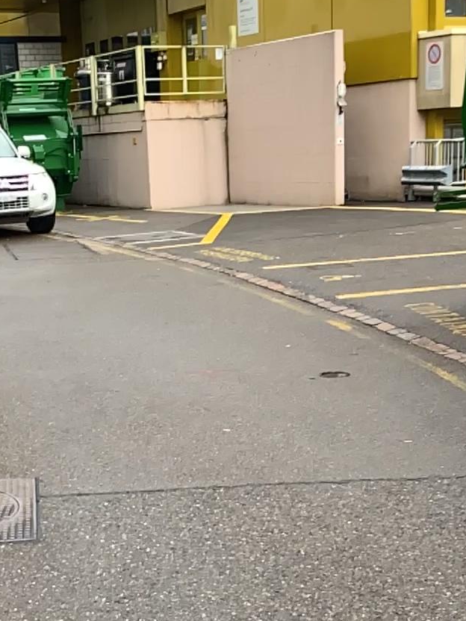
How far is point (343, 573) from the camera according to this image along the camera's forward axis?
4090mm

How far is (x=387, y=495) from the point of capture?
4.87 m

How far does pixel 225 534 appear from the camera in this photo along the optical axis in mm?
4434

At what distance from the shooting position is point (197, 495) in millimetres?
4845

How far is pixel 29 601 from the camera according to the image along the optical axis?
3.84 m
